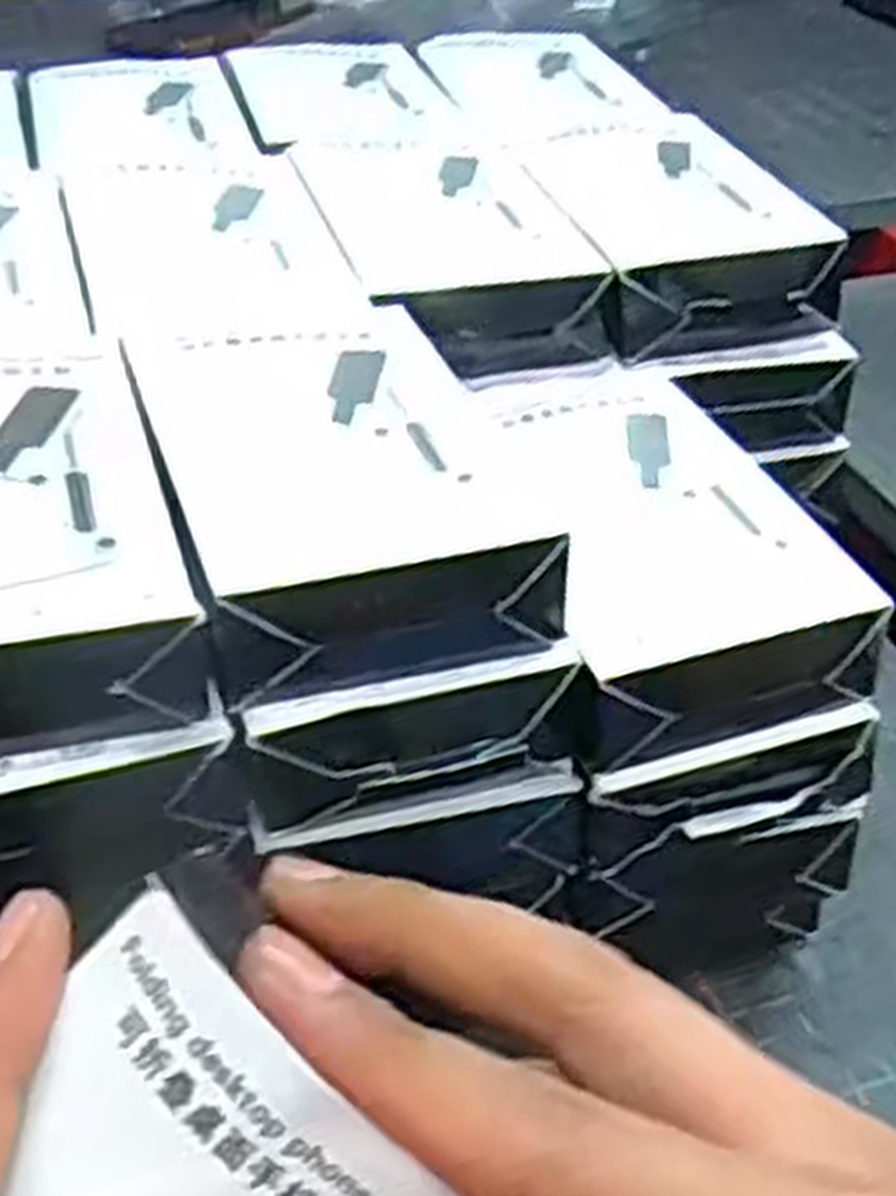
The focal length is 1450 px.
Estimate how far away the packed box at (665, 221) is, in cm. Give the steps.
Edges: (646, 128), (756, 339)
True size ≈ 7.3 cm
Size in the image = √((756 - 646)² + (339 - 128)²) = 238 px
Distance = focal length × true size / size in the image = 1450 × 7.3 / 238 = 44.5 cm
